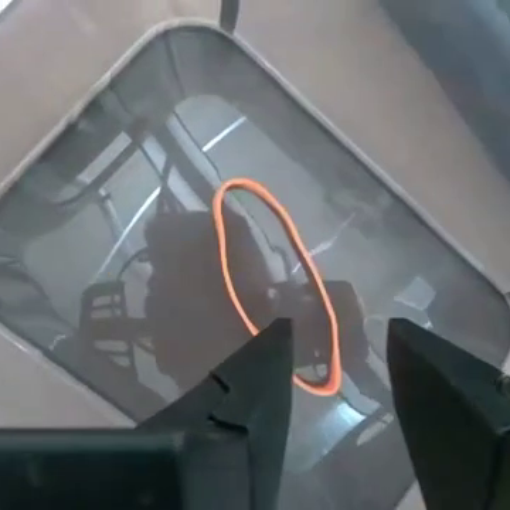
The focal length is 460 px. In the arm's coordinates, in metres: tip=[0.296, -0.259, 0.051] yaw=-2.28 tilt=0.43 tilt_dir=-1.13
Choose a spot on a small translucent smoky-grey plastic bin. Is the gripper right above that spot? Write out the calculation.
Small translucent smoky-grey plastic bin: at (51, 184)
Spot straight below the gripper: (296, 314)
Gap right in the image ≈ -0.080 m
Gap up in the image ≈ 0.042 m
Image right, in the arm's axes = (cos(yaw), sin(yaw)) = (cos(-2.28), sin(-2.28)) = (-0.651, -0.759)
Image up, in the arm's axes = (-sin(yaw), cos(yaw)) = (0.759, -0.651)
Move = gap right × image right + gap up × image up = -0.080 × (-0.651, -0.759) + 0.042 × (0.759, -0.651) = (0.084, 0.033) m
Goal = tip + move = (0.296, -0.259) + (0.084, 0.033) = (0.380, -0.226) m
Distance to move = √(0.084² + 0.033²) = 0.090 m
Lined up (within 0.02 m)? 0.090 ≥ 0.02, so no
